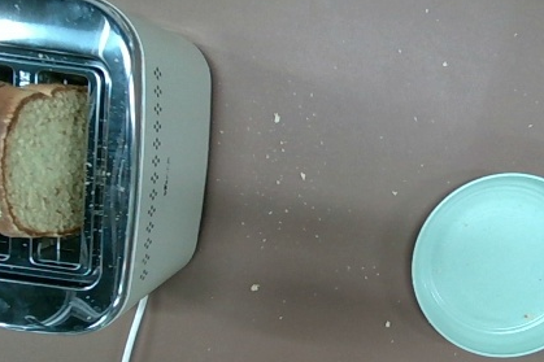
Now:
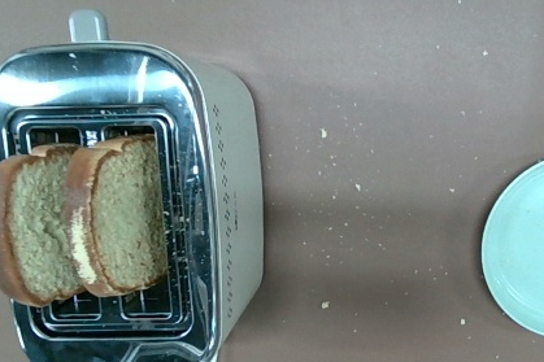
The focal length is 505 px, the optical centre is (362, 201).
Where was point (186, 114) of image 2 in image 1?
[121, 70]
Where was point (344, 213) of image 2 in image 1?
[286, 199]
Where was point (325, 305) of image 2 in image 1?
[254, 288]
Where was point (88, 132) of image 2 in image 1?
[22, 73]
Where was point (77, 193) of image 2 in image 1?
out of view
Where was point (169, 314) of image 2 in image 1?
[78, 265]
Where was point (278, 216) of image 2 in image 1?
[220, 192]
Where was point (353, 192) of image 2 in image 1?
[298, 180]
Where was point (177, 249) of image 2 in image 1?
[95, 202]
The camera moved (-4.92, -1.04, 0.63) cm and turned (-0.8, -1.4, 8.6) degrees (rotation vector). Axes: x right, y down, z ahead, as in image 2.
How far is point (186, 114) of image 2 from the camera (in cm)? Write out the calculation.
Same point in image 1: (121, 70)
Lens distortion: small
Corrected for the turn = (121, 70) rotated by (0.8, 1.4, -8.6) degrees = (118, 100)
Disparity in x = 118 - 186 = -68 px
Pixels from centre = 118 - 362 = -244 px
Depth = (focal length × move right - pixels from centre × move ahead) / disparity = (505 × (-4.92) - (-244) × 0.63) / (-68) = (-2484.6 - (-153.72)) / (-68) = -2330.88 / (-68) = 34.3 cm
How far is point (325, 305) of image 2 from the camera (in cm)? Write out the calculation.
Same point in image 1: (254, 288)
Lens distortion: small
Corrected for the turn = (254, 288) rotated by (0.8, 1.4, -8.6) degrees = (281, 295)
Disparity in x = 281 - 325 = -44 px
Pixels from centre = 281 - 362 = -81 px
Depth = (focal length × move right - pixels from centre × move ahead) / disparity = (505 × (-4.92) - (-81) × 0.63) / (-44) = (-2484.6 - (-51.03)) / (-44) = -2433.57 / (-44) = 55.3 cm
